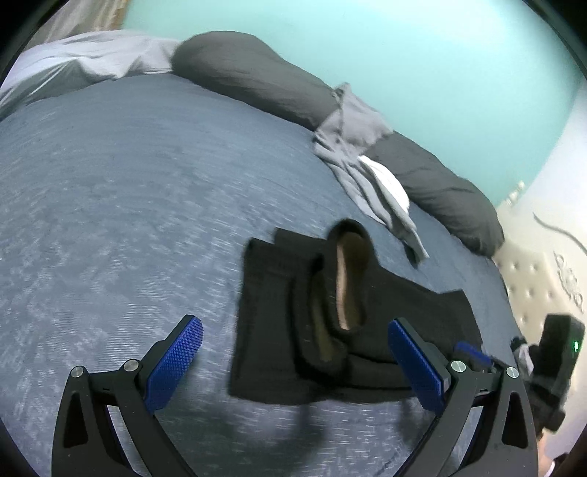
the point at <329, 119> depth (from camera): 66 cm
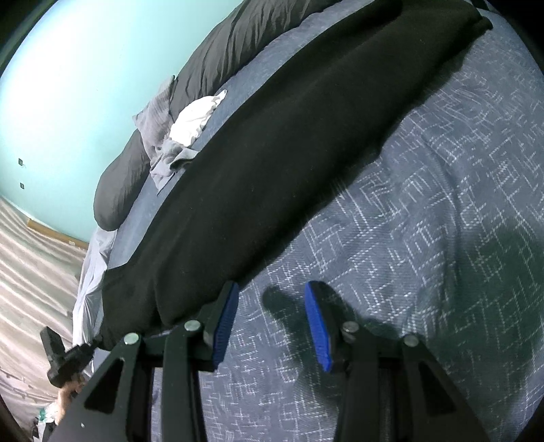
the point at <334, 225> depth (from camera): 12 cm
